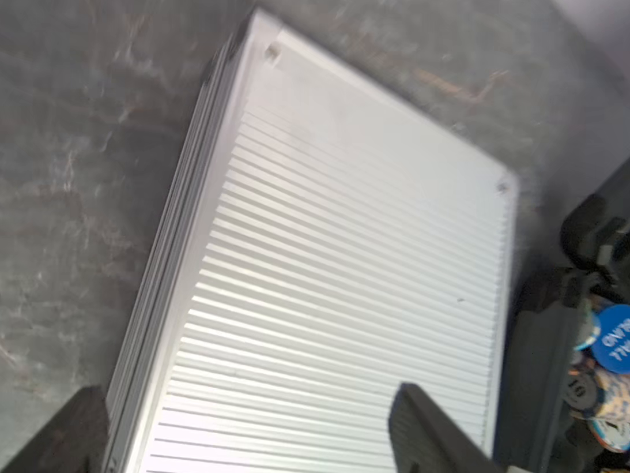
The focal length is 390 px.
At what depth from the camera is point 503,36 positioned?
403mm

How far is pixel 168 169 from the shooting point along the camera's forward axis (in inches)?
8.10

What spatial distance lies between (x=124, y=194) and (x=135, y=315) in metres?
0.059

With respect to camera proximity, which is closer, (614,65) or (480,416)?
(480,416)

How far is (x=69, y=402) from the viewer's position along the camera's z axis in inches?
2.95

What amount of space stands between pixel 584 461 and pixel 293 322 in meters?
0.311

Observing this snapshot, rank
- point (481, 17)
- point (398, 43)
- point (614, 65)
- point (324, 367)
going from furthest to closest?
point (614, 65) > point (481, 17) > point (398, 43) > point (324, 367)

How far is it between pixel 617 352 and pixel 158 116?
37.5 cm

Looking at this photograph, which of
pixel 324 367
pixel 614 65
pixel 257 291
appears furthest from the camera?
pixel 614 65

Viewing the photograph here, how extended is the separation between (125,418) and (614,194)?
1.354 ft

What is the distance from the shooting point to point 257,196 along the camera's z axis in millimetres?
177

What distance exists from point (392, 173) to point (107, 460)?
0.186 metres

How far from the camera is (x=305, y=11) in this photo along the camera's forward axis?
10.32 inches

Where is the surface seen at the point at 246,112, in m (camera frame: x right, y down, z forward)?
(-0.032, -0.054, 0.172)

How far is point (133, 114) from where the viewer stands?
0.634 feet

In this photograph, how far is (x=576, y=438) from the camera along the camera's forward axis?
1.230 ft

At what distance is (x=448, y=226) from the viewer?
25.2cm

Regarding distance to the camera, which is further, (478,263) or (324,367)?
(478,263)

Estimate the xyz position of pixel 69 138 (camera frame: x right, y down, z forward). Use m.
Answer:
(-0.125, -0.046, 0.174)

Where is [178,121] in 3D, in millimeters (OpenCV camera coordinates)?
(-79, -62, 209)

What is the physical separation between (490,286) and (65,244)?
9.85 inches

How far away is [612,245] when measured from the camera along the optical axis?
0.367 m

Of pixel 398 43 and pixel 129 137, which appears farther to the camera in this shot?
pixel 398 43
